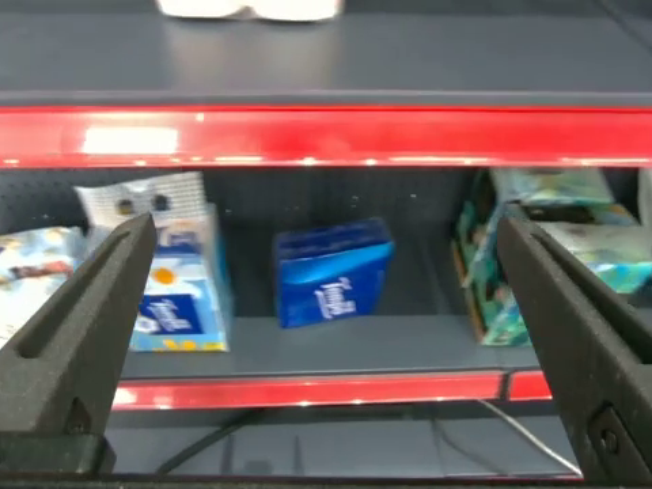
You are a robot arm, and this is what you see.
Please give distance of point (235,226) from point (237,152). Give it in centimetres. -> 48.4 cm.
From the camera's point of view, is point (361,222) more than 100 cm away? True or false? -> False.
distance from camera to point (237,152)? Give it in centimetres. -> 30.3 cm.
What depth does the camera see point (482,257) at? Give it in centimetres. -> 65.7 cm.
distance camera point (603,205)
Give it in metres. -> 0.580 m.
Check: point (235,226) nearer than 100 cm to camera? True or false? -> True.
